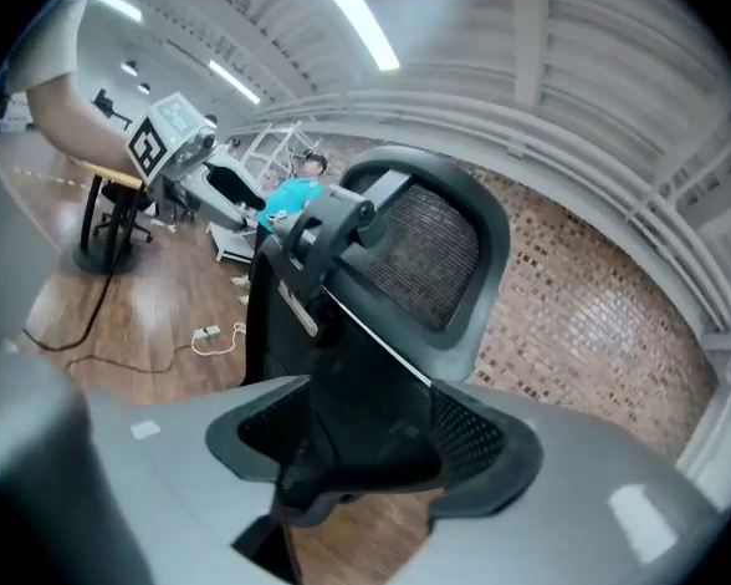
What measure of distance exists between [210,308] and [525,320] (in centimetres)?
247.4

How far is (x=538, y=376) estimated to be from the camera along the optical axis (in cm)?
94.7

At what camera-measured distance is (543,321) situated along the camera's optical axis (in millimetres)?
988

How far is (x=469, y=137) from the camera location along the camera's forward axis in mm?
1334

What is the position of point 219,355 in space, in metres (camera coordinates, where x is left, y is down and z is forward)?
(1.030, 0.449, 1.113)

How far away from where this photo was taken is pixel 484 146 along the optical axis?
4.157ft

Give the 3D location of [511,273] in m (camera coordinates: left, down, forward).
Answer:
(-1.050, -0.132, 1.138)

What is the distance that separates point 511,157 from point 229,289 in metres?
3.010

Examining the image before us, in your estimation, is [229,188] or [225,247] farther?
[225,247]

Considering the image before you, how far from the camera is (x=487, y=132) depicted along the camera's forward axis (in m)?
1.068

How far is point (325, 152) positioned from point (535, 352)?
10.575 ft

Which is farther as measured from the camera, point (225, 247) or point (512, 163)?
point (225, 247)

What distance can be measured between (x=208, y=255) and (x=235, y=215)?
8.561ft

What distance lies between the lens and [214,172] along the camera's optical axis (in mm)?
195

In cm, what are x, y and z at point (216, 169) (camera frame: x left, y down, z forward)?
(20.9, -16.8, 19.4)

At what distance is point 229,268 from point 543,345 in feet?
10.463

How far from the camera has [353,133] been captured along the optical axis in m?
2.034

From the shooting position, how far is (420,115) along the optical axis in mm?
1352

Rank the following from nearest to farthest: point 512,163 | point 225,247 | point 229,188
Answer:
point 229,188 < point 512,163 < point 225,247

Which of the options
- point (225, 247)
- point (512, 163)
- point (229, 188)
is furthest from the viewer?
point (225, 247)

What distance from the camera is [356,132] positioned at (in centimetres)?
201.8

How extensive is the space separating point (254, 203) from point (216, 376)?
1.271 metres
